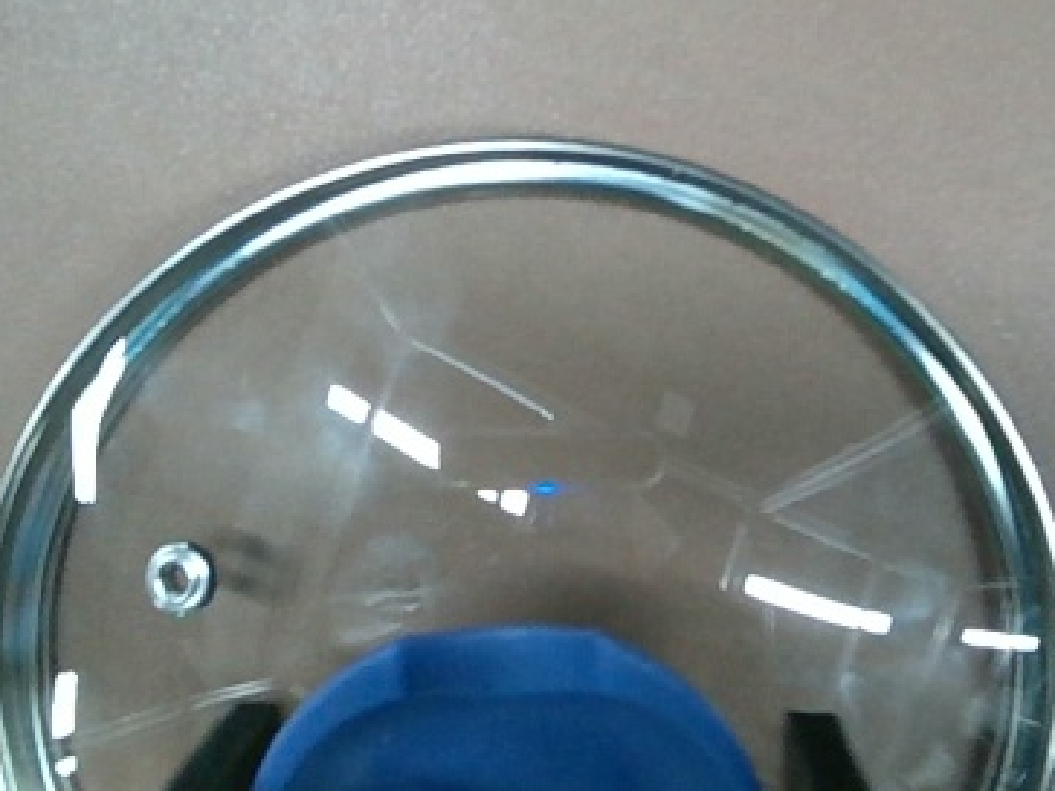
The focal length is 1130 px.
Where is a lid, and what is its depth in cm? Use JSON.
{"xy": [488, 383], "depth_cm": 17.5}
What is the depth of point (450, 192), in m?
0.17
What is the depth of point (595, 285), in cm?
17.3
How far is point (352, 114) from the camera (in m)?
0.17
